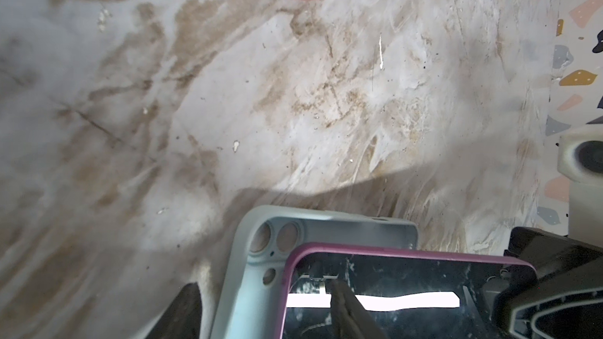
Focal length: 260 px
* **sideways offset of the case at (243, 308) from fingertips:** left: 0.010 m
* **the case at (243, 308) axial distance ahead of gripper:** 0.015 m
